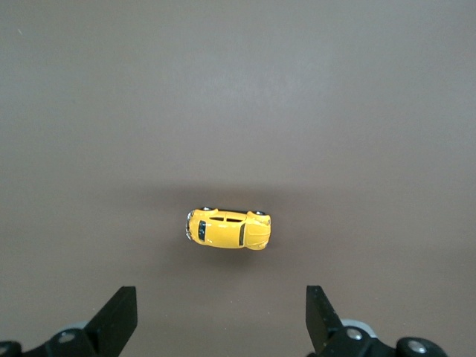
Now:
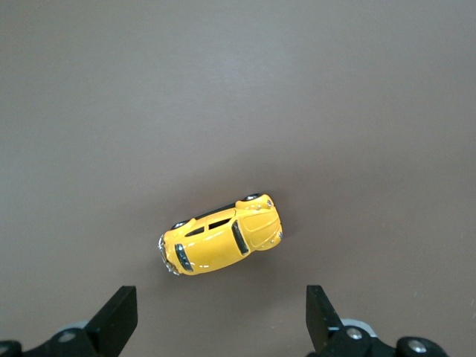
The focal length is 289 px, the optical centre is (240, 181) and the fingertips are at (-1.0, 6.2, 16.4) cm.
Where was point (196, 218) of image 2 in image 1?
[218, 209]
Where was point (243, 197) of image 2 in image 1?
[253, 210]
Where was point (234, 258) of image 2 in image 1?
[232, 245]
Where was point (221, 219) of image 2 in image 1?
[236, 218]
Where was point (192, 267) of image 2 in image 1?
[204, 238]
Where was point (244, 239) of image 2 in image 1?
[244, 237]
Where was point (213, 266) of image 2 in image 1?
[216, 244]
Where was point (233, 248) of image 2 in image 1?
[235, 239]
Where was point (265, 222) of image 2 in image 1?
[261, 232]
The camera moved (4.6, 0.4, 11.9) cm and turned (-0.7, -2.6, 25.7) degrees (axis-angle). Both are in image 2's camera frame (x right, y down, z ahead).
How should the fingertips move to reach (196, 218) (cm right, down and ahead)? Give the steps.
Same point in image 1: (218, 209)
Lens distortion: small
Without the rotation = (218, 209) rotated by (0.7, 2.6, -25.7) degrees = (244, 209)
Shift in x = 244 − 196 = 48 px
Pixels from centre = 244 − 240 = 4 px
Depth = (focal length × move right − pixels from centre × move ahead) / shift = (289 × 4.6 − 4 × 11.9) / 48 = (1329.4 − 47.6) / 48 = 1281.8 / 48 = 26.7 cm
Right of the camera = (x − centre x) × depth / focal length = (196 − 240) × 26.7 / 289 = -4.1 cm
Down from the camera = (y − centre y) × depth / focal length = (218 − 181) × 26.7 / 289 = 3.4 cm
Offset = (right, down, depth) − fingertips = (-4.1, 3.4, 26.7) − (-1.0, 6.2, 16.4) = (-3.1, -2.8, 10.3) cm
Would closing now pinch that exact spot? no
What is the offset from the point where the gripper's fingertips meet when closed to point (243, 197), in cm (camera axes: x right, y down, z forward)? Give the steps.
Same point in image 1: (253, 210)
Lens distortion: small
Without the rotation = (253, 210) rotated by (0.7, 2.6, -25.7) degrees = (276, 195)
Shift in x = 276 − 243 = 33 px
Pixels from centre = 276 − 240 = 36 px
Depth = (focal length × move right − pixels from centre × move ahead) / shift = (289 × 4.6 − 36 × 11.9) / 33 = (1329.4 − 428.4) / 33 = 901 / 33 = 27.3 cm
Right of the camera = (x − centre x) × depth / focal length = (243 − 240) × 27.3 / 289 = 0.3 cm
Down from the camera = (y − centre y) × depth / focal length = (197 − 181) × 27.3 / 289 = 1.5 cm
Offset = (right, down, depth) − fingertips = (0.3, 1.5, 27.3) − (-1.0, 6.2, 16.4) = (1.3, -4.7, 10.9) cm
Would closing now pinch that exact spot? no
